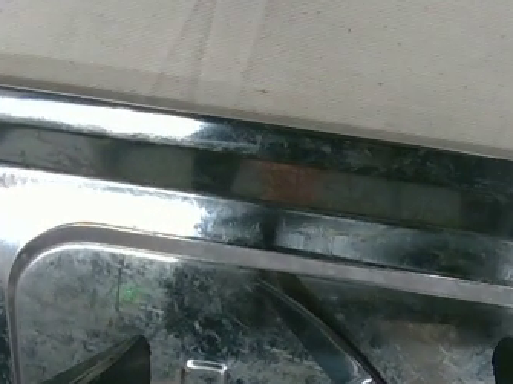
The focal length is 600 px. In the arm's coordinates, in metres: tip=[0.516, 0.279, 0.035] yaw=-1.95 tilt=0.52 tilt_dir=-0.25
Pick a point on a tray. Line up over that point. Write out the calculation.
Tray: pixel (23, 230)
Spot straight below the gripper: (324, 329)
Offset right in the image ≈ -0.078 m
Offset up in the image ≈ 0.026 m
Image right, in the arm's axes = (cos(yaw), sin(yaw)) = (cos(-1.95), sin(-1.95)) = (-0.370, -0.929)
Image up, in the arm's axes = (-sin(yaw), cos(yaw)) = (0.929, -0.370)
Move = offset right × image right + offset up × image up = -0.078 × (-0.370, -0.929) + 0.026 × (0.929, -0.370) = (0.053, 0.063) m
New position = tip + move = (0.516, 0.279) + (0.053, 0.063) = (0.569, 0.342) m
Distance to move = √(0.053² + 0.063²) = 0.082 m
Lined up before moving (within 0.02 m)? 0.082 ≥ 0.02, so no
